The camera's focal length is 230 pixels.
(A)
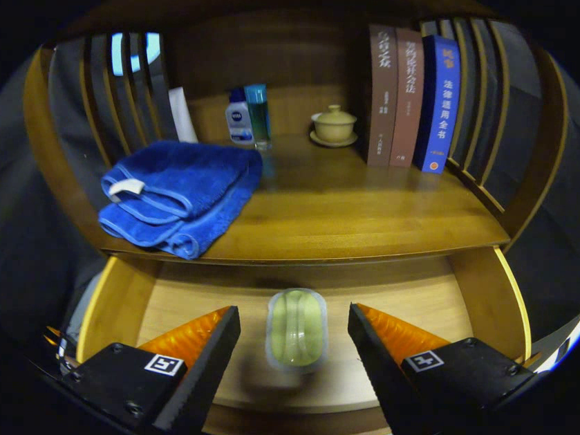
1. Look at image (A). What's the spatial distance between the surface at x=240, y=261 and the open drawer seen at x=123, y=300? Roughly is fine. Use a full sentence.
The 3D distance between the surface at x=240, y=261 and the open drawer seen at x=123, y=300 comes to 21 centimetres.
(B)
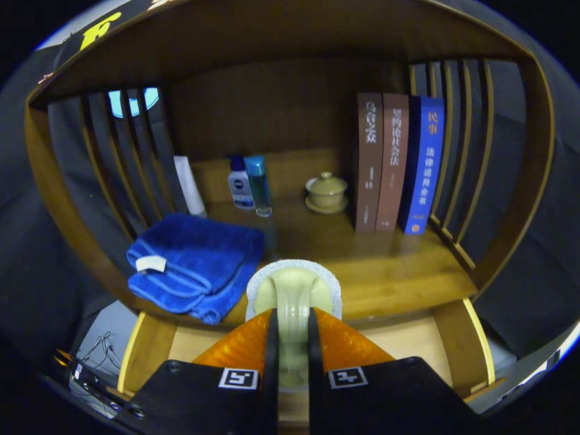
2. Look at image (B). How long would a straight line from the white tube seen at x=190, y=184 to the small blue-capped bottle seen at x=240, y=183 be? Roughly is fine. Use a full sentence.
The actual distance between the white tube seen at x=190, y=184 and the small blue-capped bottle seen at x=240, y=183 is close to 11 centimetres.
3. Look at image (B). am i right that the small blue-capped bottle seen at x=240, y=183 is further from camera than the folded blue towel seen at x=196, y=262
Yes
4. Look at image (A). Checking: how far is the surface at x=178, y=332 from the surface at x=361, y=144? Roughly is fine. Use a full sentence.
The actual distance between the surface at x=178, y=332 and the surface at x=361, y=144 is close to 39 centimetres.
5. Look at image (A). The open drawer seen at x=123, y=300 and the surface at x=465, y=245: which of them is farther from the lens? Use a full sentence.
Of the open drawer seen at x=123, y=300 and the surface at x=465, y=245, the one with the larger depth is the open drawer seen at x=123, y=300.
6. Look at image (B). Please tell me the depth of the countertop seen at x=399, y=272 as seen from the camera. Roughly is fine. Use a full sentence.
The camera is separated from the countertop seen at x=399, y=272 by 29 centimetres.
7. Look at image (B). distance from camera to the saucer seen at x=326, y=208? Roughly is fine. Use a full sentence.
Along the camera's viewing axis, the saucer seen at x=326, y=208 is 44 centimetres out.
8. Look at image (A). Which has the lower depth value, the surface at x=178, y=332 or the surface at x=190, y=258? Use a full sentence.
When the surface at x=178, y=332 and the surface at x=190, y=258 are compared by distance to the camera, the closer is the surface at x=178, y=332.
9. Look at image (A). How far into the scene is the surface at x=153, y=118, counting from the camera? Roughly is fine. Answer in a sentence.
The distance between the camera and the surface at x=153, y=118 comes out to 33 centimetres.
